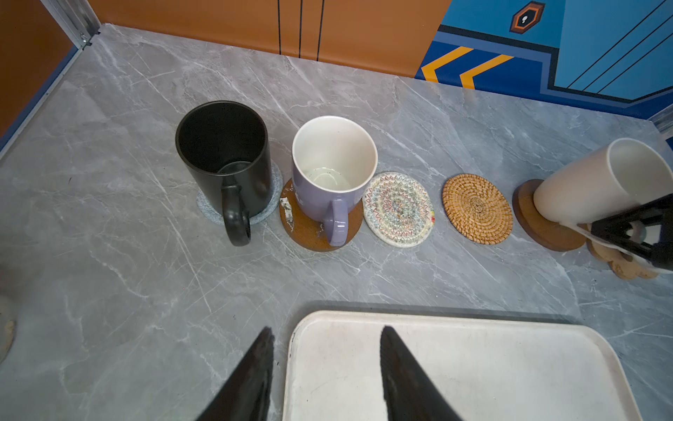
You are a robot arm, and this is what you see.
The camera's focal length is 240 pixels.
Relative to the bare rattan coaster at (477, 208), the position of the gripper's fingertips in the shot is lower.
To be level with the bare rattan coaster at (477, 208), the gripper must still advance 244 millimeters.
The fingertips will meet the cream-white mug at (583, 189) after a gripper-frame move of 318 millimeters right, 26 millimeters down and 203 millimeters forward.
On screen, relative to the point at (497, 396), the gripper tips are higher.
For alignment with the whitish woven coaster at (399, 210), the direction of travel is right.
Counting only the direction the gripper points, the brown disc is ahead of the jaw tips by 183 millimeters.
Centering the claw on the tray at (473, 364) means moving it 163 millimeters right and 175 millimeters down.
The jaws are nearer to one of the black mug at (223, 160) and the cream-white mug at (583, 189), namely the black mug.
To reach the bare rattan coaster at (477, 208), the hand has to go right.
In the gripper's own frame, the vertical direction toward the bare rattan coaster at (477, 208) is down.
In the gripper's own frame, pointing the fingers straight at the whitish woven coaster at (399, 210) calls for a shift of 101 millimeters right and 63 millimeters down.
